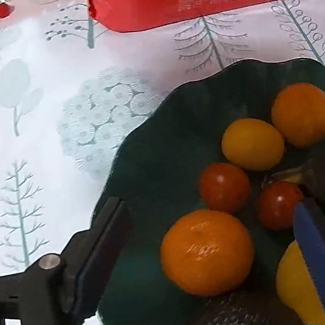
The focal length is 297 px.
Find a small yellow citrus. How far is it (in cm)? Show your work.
Position in the image: (252, 143)
Opposite edges: (225, 130), (282, 159)
Size in the image = sqrt((282 - 225)^2 + (159 - 130)^2) = 64 px
True size: about 3.7 cm
Distance from the camera = focal length * true size / size in the image = 297 * 3.7 / 64 = 17.2 cm
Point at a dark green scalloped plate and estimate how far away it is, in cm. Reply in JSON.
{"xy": [151, 139], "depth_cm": 17.1}
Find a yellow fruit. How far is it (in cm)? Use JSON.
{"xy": [299, 287], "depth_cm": 11.6}
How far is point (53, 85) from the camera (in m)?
0.212
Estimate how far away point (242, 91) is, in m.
0.194
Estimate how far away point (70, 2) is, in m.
0.258
